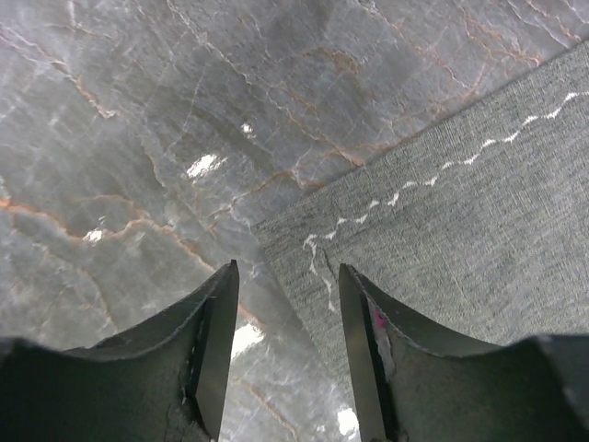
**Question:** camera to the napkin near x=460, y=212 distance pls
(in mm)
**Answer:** about 175 millimetres

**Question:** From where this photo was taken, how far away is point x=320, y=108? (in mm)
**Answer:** about 167 millimetres

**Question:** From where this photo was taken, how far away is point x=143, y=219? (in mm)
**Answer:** about 172 millimetres

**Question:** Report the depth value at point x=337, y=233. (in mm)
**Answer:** about 176 millimetres

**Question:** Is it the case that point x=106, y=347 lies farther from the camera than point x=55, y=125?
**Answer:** no

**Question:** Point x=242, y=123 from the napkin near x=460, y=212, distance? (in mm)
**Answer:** about 113 millimetres

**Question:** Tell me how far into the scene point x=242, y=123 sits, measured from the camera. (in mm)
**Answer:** about 167 millimetres

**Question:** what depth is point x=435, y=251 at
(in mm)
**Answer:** about 178 millimetres

